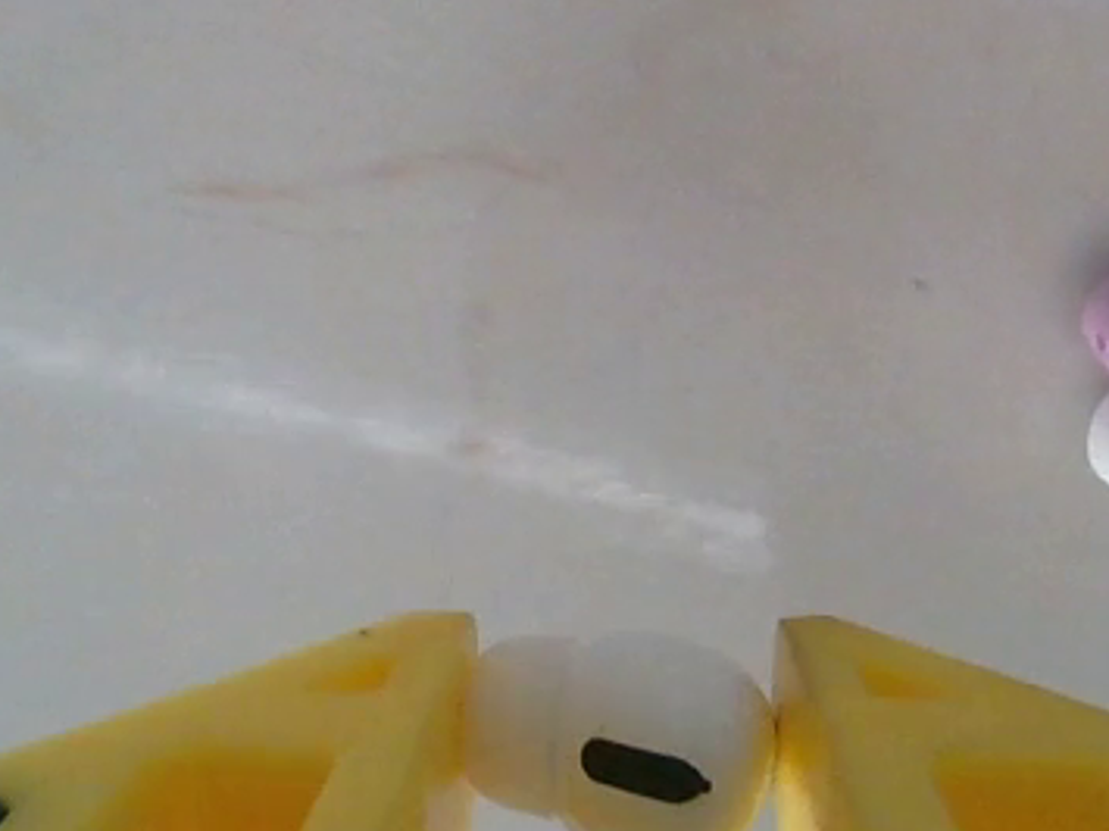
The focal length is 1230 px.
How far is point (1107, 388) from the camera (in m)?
0.141
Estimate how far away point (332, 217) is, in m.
0.140
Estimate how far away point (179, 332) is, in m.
0.145
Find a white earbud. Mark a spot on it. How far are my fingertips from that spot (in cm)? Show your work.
Where the fingertips would meet: at (627, 673), depth ≈ 9.4 cm
White earbud: at (626, 735), depth ≈ 8.5 cm
Forward = object depth − fingertip depth = 8.5 − 9.4 = -0.9 cm
Right of the fingertips ≈ 0.0 cm
Down from the fingertips ≈ 0.1 cm
Straight-line distance = √(forward² + right² + down²) = √((-0.9)² + 0.0² + 0.1²) = 0.9 cm
